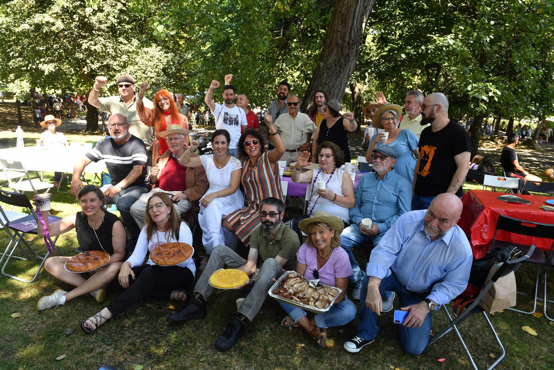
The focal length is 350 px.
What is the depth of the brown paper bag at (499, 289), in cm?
267.0
